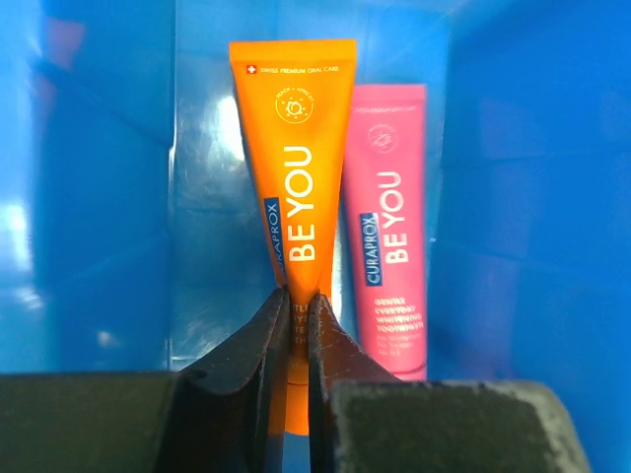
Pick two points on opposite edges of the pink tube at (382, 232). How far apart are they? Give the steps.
Actual size: about 3.4 cm
Edge pixels: (349, 232), (424, 232)
Size in the image = 424 - 349 = 75 px
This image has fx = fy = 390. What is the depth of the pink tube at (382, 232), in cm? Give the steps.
Depth = focal length * actual size / size in the image = 390 * 3.4 / 75 = 17.7 cm
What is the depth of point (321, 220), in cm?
13.8
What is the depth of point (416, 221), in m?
0.17
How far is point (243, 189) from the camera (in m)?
0.17
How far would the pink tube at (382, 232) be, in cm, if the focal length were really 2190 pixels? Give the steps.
Depth = focal length * actual size / size in the image = 2190 * 3.4 / 75 = 99.3 cm
